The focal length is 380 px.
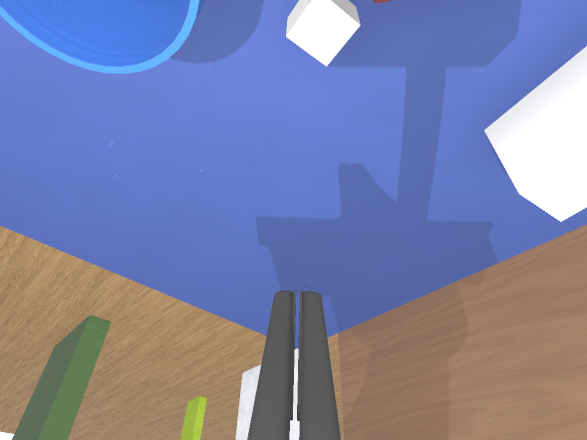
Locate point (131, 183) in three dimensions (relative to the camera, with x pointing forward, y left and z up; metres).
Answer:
(0.339, 0.143, 0.032)

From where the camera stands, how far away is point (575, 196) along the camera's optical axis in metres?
0.245

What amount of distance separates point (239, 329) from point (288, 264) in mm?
1591

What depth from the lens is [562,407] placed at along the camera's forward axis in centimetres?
39.9

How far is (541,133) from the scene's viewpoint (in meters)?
0.246

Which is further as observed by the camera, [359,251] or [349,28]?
[359,251]

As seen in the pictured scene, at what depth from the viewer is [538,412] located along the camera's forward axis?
1.352 feet

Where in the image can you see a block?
(322,21)

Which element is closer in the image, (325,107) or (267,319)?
(325,107)

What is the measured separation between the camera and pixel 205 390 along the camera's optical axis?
2580 mm

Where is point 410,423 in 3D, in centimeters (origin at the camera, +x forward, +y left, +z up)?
(51.2, -15.5, -27.1)

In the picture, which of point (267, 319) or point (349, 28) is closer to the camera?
point (349, 28)

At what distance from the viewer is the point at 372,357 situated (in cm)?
60.8

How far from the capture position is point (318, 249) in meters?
0.403

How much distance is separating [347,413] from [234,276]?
31.6 centimetres

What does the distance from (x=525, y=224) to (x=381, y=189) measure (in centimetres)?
15.3

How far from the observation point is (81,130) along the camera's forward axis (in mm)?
299

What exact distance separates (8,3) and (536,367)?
538 millimetres
